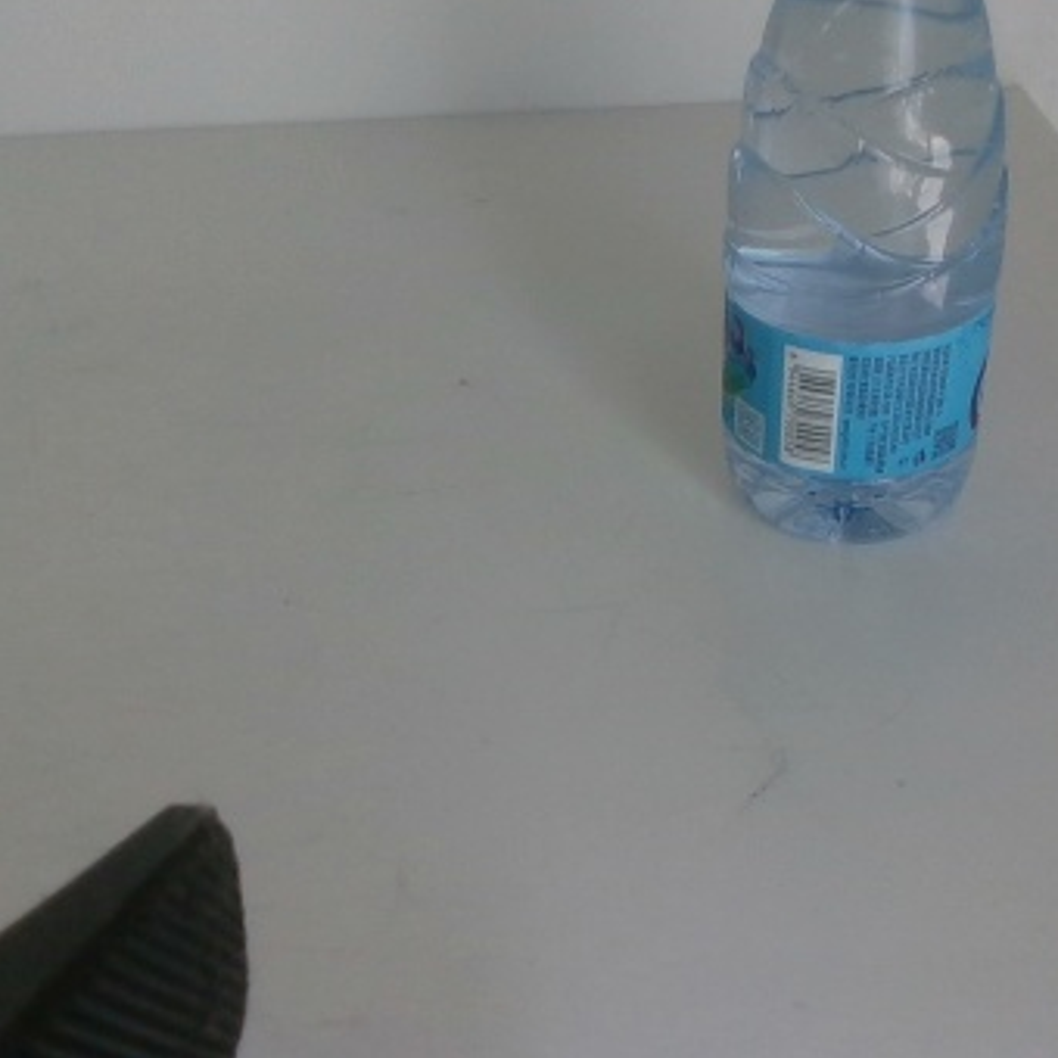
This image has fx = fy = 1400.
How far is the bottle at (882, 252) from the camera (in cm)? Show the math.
Real size ≈ 6.3 cm
Endpoints: (726, 250), (999, 255)
Apparent size = √((999 − 726)² + (255 − 250)²) = 273 px
Depth = focal length × real size / apparent size = 1400 × 6.3 / 273 = 32.3 cm
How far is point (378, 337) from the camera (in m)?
0.462
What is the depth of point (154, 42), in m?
0.589
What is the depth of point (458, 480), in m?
0.398
